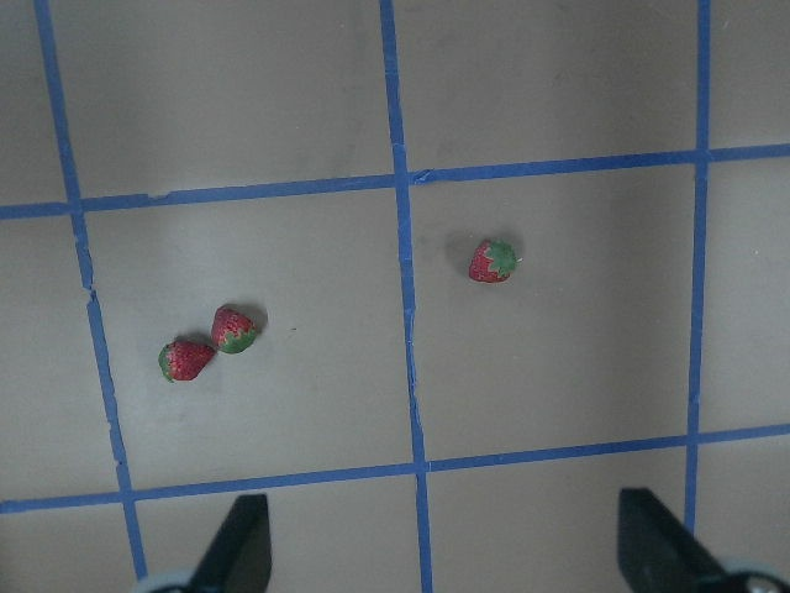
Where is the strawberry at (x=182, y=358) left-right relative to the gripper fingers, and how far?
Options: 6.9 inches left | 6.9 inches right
6.9 inches left
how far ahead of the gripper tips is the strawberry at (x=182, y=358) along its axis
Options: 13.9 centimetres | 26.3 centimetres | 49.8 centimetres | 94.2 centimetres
26.3 centimetres
